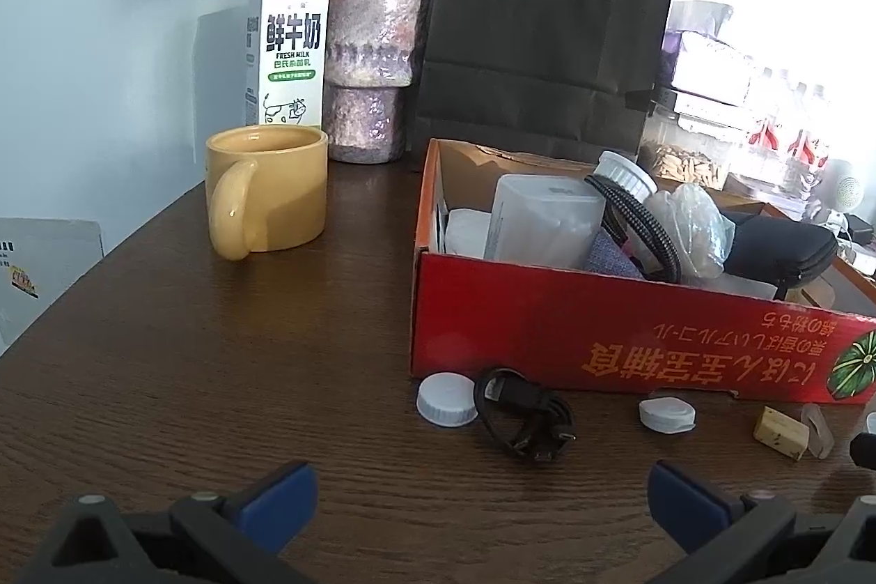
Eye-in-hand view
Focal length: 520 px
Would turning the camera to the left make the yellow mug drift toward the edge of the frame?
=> No.
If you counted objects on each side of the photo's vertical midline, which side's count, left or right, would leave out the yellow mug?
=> Right.
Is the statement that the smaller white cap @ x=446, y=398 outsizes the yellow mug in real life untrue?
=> Yes.
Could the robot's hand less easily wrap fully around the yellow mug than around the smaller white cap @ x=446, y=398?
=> Yes.
